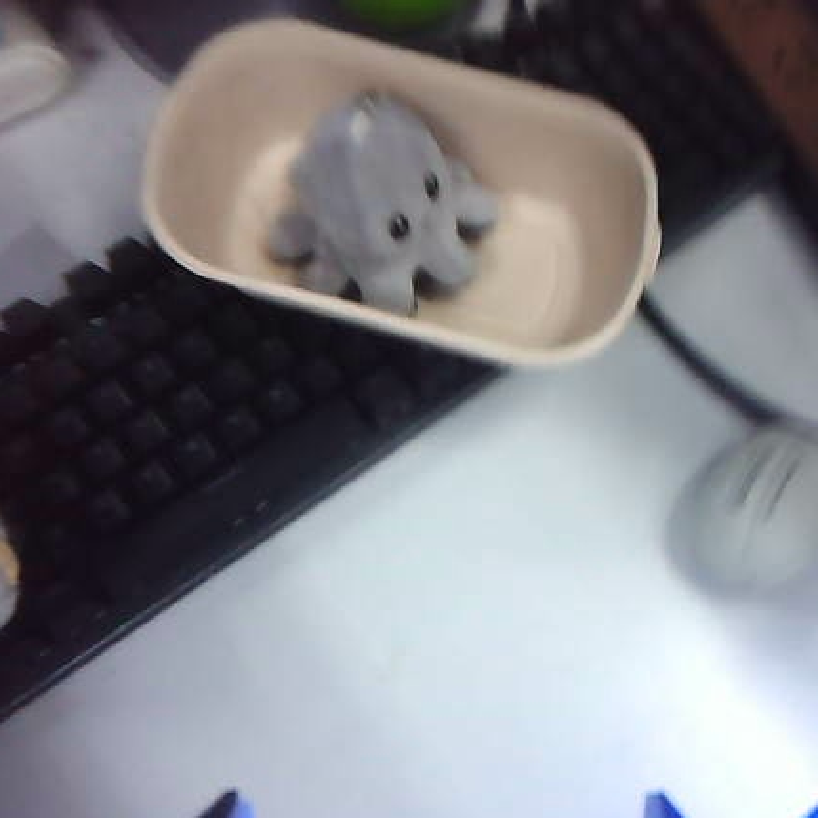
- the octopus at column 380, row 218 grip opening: 7 centimetres
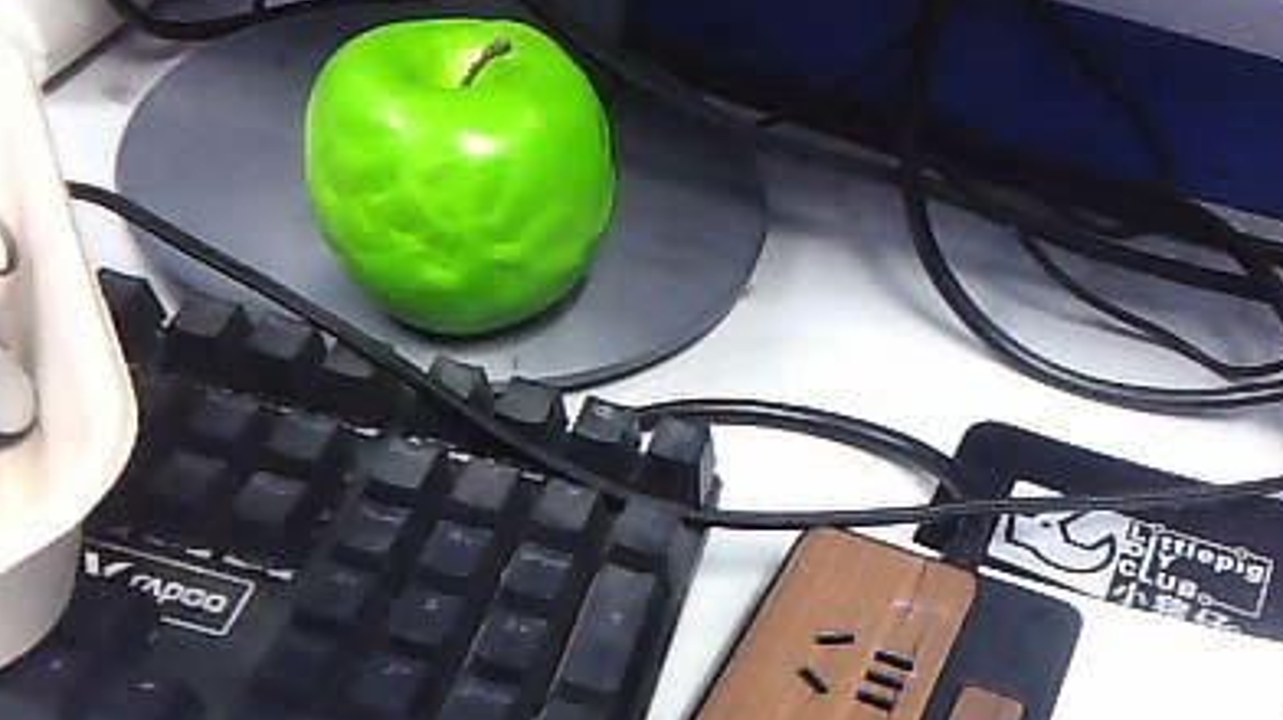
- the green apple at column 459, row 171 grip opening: 8 centimetres
